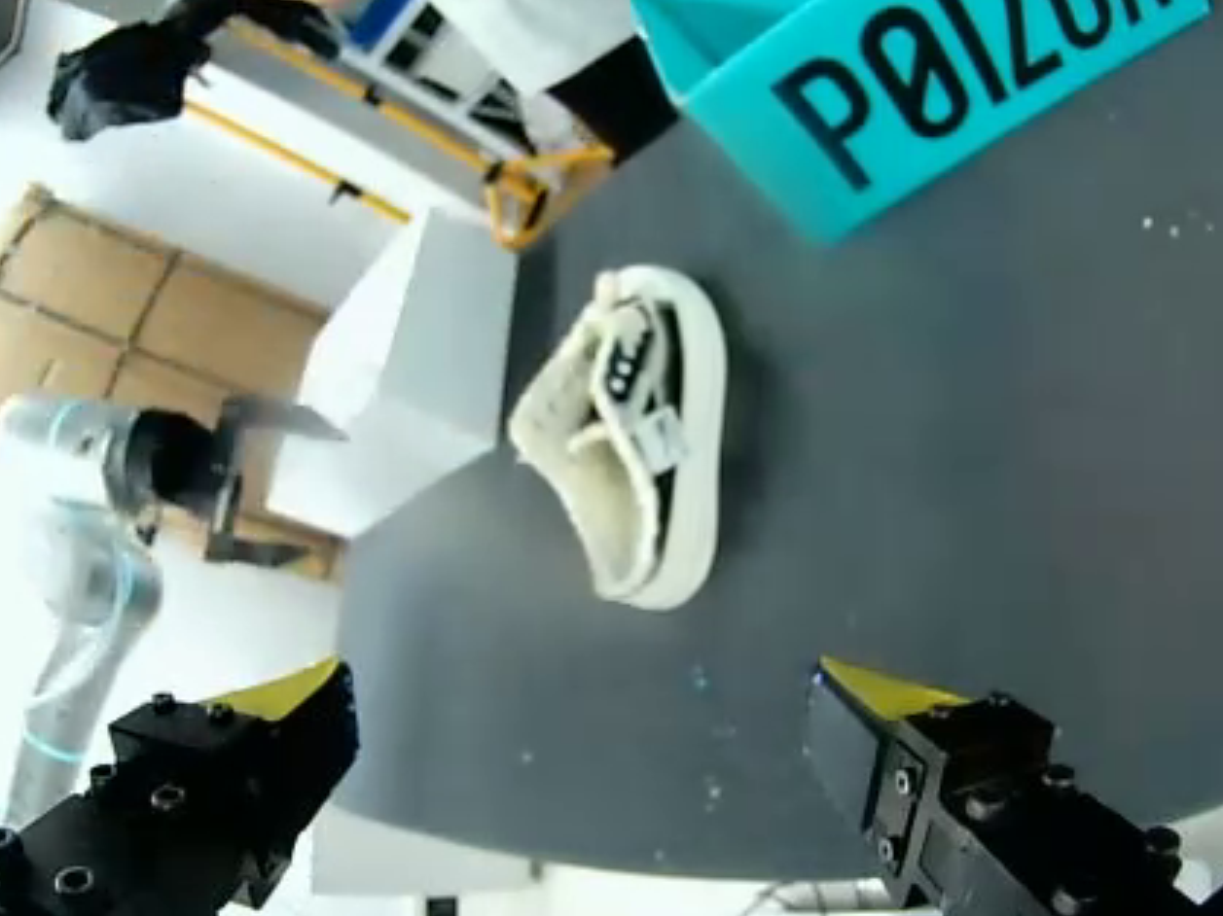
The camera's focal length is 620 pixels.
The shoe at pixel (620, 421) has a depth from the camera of 363 mm.
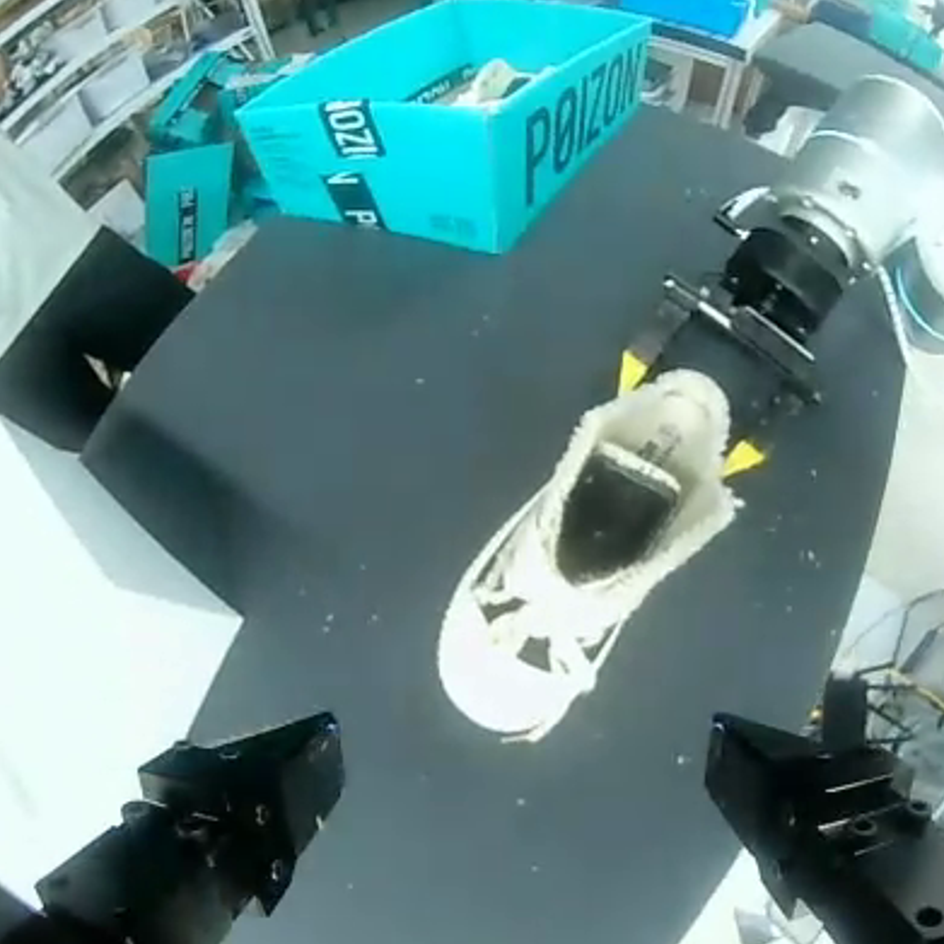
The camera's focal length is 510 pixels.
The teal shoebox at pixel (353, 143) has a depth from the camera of 309 mm.
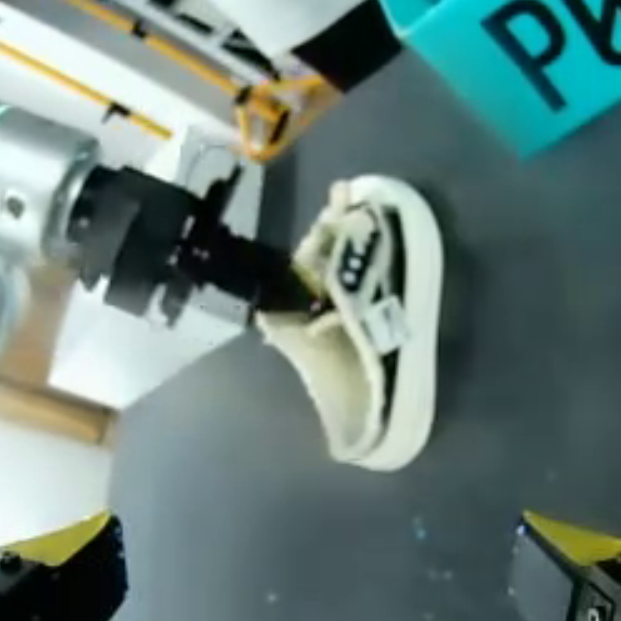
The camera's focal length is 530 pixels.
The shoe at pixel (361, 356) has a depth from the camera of 364 mm.
